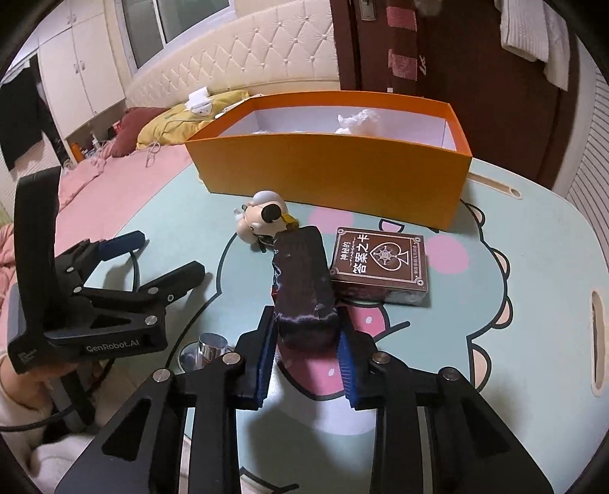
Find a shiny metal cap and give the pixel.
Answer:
(211, 344)

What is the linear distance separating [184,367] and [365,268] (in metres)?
0.122

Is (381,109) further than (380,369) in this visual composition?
Yes

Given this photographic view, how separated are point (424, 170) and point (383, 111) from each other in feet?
0.421

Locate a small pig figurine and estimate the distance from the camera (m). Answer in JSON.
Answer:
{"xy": [263, 222], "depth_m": 0.153}

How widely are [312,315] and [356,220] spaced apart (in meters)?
0.100

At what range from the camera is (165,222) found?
0.222 m

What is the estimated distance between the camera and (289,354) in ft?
0.395

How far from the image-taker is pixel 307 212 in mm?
191

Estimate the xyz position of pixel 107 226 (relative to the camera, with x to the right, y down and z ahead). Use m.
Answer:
(-0.530, -0.078, 0.464)

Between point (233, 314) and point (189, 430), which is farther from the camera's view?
point (233, 314)

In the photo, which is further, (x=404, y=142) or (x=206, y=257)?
(x=206, y=257)

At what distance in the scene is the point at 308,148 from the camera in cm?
14.9

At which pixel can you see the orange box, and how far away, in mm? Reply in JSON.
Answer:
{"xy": [335, 175], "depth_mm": 159}

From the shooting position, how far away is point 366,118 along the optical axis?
0.613 ft

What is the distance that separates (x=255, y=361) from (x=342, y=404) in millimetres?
55

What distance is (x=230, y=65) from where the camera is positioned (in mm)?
742

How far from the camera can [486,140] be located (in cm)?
50.2

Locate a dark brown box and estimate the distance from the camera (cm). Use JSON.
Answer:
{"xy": [303, 281], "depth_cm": 11.3}

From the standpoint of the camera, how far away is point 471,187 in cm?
18.4

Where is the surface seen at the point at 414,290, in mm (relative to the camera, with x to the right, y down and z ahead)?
(58, 18, 112)
